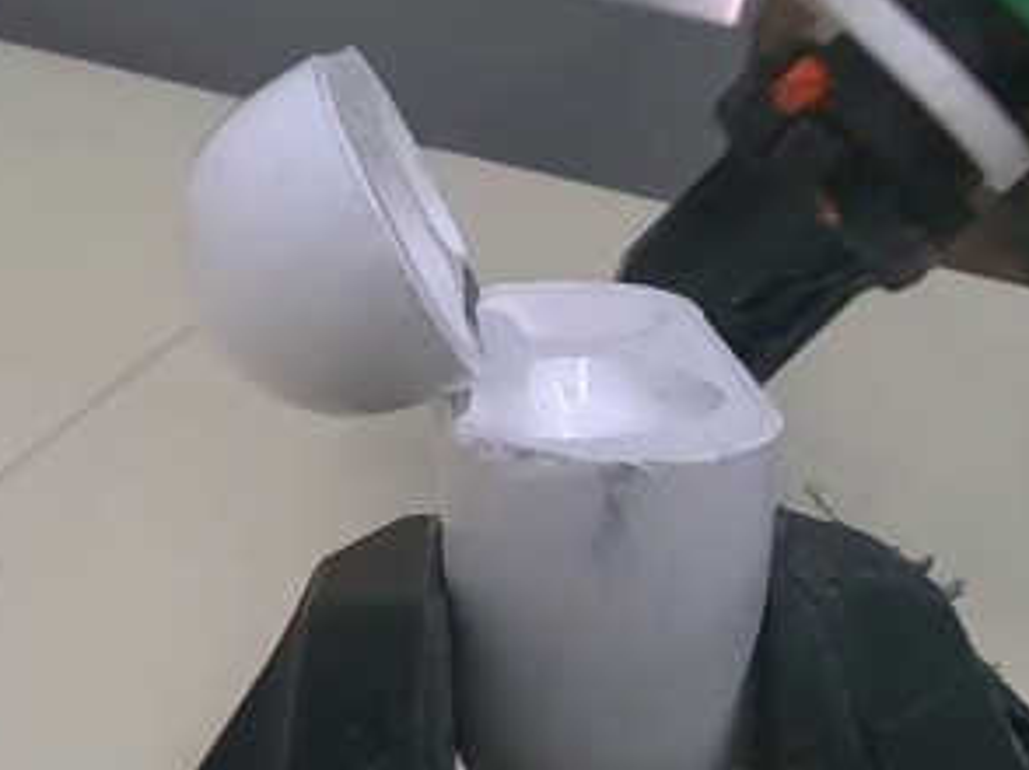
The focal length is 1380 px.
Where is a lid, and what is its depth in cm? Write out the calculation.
Position in the image: (334, 281)
Edges: (248, 101), (393, 408)
Span in the image = sqrt((393 - 248)**2 + (408 - 101)**2) = 340 px
Physical span ~ 2.0 cm
Distance from the camera = focal length * physical span / span in the image = 1380 * 2.0 / 340 = 8.1 cm
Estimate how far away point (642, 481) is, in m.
0.073
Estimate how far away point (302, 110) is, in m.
0.079
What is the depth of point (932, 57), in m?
0.278
